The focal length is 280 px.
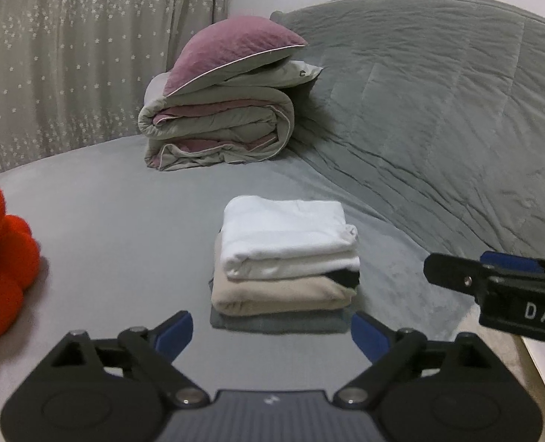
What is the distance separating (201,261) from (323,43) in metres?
0.88

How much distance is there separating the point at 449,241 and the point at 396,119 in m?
0.34

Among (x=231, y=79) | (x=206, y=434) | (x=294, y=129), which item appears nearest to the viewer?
(x=206, y=434)

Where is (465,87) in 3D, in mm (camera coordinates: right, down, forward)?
(436, -318, 466)

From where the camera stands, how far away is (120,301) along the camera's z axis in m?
0.38

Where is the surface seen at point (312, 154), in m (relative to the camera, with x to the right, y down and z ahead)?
(0.128, -0.217, 0.884)

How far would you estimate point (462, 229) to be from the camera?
49.1cm

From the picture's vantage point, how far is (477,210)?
0.47 meters

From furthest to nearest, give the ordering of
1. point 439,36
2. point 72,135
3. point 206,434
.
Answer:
point 72,135, point 439,36, point 206,434

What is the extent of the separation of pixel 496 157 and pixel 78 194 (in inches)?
41.43

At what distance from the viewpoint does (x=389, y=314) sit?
388mm

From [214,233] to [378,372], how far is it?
498 mm

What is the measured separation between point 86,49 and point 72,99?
402 mm

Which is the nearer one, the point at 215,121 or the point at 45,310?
the point at 45,310

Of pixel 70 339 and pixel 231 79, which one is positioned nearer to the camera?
pixel 70 339

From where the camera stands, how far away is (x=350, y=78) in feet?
2.51

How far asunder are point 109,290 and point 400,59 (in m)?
0.86

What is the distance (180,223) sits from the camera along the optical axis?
0.57 metres

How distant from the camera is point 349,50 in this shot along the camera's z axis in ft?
2.50

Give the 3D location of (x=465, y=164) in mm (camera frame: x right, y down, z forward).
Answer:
(414, -132, 484)

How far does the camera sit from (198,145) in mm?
818

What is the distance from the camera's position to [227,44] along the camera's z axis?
0.62 m

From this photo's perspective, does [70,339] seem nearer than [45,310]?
Yes
